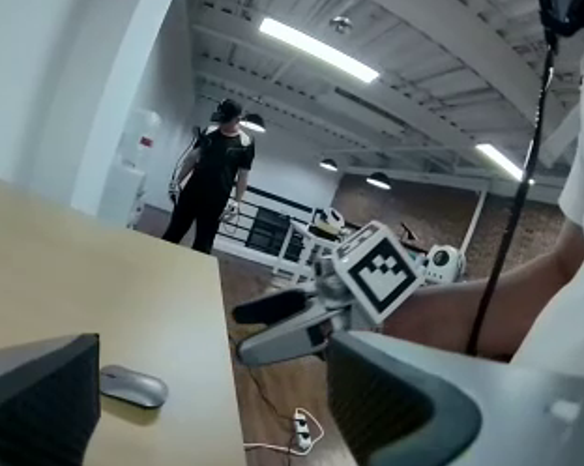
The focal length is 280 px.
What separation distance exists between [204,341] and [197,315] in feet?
0.319

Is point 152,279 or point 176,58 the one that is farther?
point 176,58

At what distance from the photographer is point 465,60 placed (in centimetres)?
193.8

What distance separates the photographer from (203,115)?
167.34 inches

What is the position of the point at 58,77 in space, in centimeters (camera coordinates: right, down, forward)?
(-106.1, -73.1, 90.8)

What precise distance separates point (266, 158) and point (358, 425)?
4.570 metres

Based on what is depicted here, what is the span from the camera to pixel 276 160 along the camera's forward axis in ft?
14.782

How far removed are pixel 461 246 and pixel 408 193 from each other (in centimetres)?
129.3

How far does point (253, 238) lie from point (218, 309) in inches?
145.29

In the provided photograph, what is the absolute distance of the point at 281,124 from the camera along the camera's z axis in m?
4.407

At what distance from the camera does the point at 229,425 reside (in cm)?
38.4

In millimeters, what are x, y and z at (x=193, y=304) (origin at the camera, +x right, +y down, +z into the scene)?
(-243, 186, 680)

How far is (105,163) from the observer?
139.6 centimetres

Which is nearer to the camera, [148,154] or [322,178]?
[148,154]

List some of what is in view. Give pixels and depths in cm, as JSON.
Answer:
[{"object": "mouse", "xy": [133, 384], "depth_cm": 34.6}]

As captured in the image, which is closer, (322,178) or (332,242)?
(332,242)

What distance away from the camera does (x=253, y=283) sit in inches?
124.75

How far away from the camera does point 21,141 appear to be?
81.1cm
